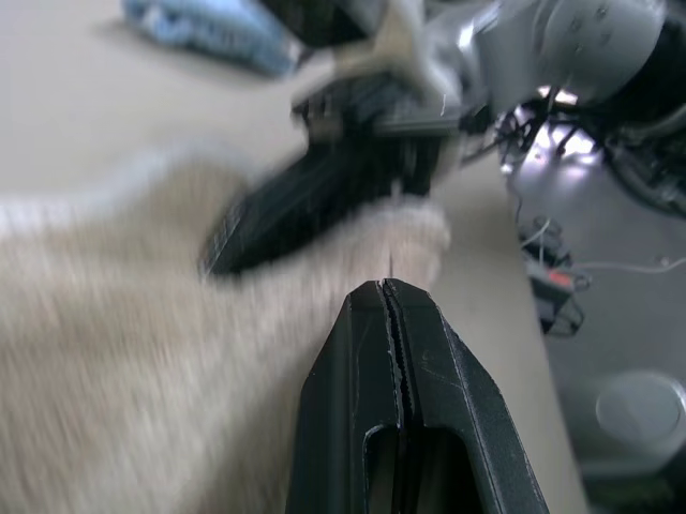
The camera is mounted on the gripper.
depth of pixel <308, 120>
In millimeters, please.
approximately 169 millimeters
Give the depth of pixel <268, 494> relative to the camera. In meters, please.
approximately 0.079 meters
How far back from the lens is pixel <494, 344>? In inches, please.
approximately 6.7 inches
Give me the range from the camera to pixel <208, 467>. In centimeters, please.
approximately 8.0 centimeters
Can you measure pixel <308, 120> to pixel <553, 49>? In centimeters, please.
approximately 12.7 centimeters
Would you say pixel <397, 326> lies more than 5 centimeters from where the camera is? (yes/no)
yes
